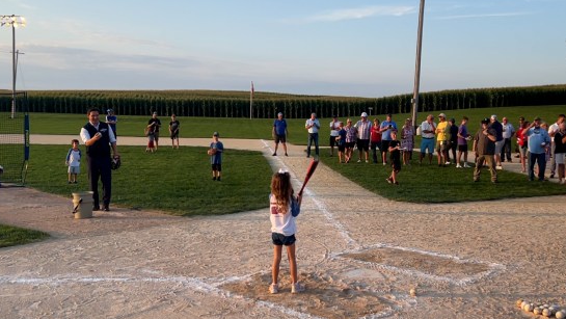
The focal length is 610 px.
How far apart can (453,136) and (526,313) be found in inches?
706

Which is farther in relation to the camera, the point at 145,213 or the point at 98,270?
the point at 145,213

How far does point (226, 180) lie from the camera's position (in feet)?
63.6

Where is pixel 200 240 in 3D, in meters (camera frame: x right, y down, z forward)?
(-1.45, 1.43, 10.75)

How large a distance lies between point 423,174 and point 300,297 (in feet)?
47.8

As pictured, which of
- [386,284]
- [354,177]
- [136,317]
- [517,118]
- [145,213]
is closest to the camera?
[136,317]

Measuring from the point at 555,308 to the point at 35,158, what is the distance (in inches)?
928

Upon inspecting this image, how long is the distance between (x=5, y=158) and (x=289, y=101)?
54897 mm

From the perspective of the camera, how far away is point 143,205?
1456cm

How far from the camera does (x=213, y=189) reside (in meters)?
17.3

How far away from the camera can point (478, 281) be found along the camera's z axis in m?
8.25

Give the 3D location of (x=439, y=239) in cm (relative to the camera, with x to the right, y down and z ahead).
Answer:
(282, 144, 1098)

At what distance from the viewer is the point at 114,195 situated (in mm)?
15921

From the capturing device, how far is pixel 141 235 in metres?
11.2

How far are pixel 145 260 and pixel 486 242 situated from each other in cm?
585

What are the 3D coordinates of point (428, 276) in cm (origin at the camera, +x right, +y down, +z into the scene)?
(200, 162, 841)

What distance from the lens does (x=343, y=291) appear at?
7661mm

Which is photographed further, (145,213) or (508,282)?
(145,213)

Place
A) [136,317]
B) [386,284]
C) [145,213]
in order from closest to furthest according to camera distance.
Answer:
[136,317]
[386,284]
[145,213]

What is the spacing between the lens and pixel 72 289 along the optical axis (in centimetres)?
772

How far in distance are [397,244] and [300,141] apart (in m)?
27.3

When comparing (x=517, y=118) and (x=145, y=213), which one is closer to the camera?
(x=145, y=213)

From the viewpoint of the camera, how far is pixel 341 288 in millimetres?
7802
